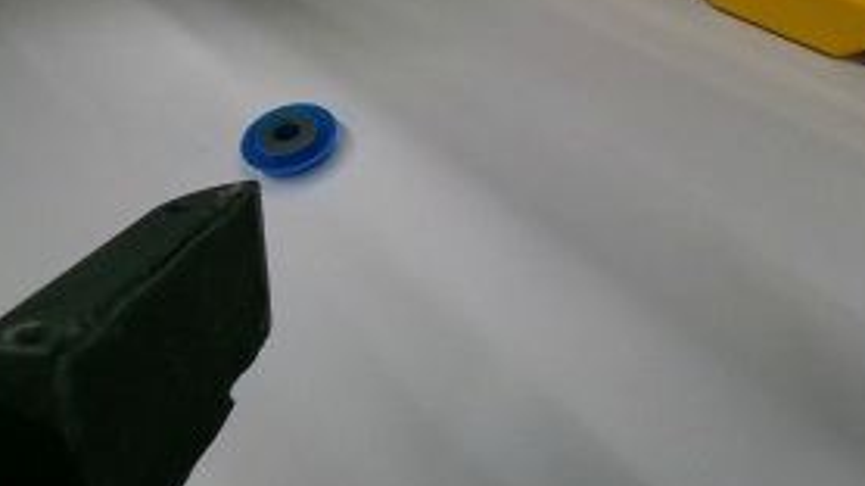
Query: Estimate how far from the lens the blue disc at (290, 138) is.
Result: 0.215 meters
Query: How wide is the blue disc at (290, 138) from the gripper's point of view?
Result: 0.029 meters
